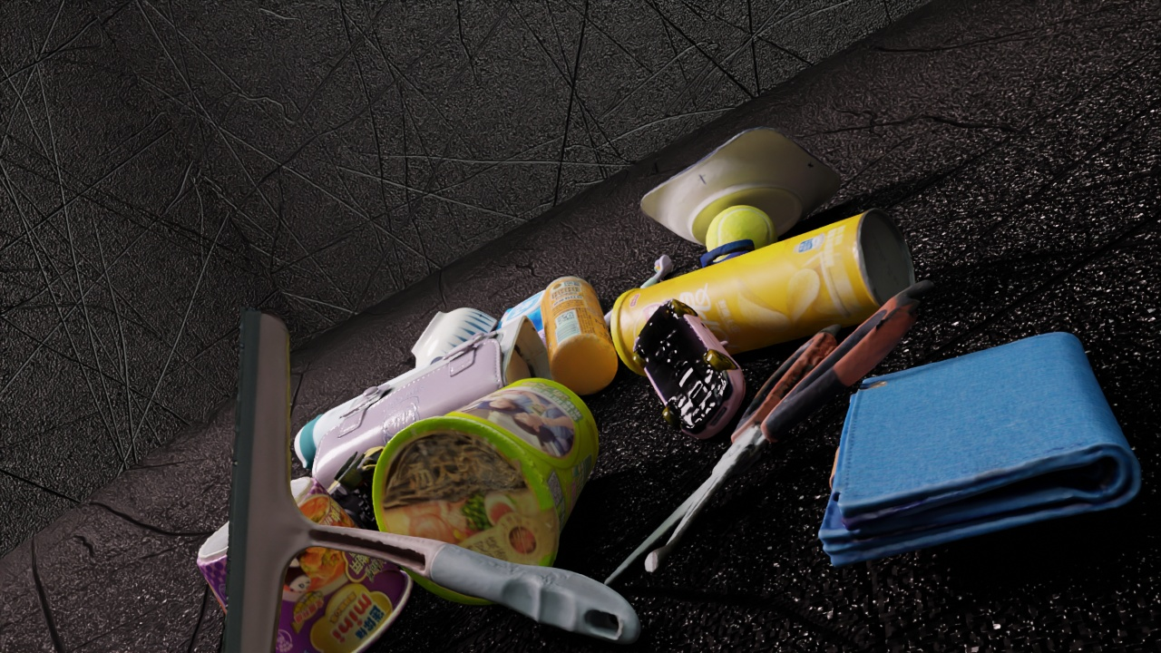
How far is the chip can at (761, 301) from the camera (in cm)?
58.9
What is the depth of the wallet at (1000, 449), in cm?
33.2
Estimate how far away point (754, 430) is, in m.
0.426
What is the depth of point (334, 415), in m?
0.908
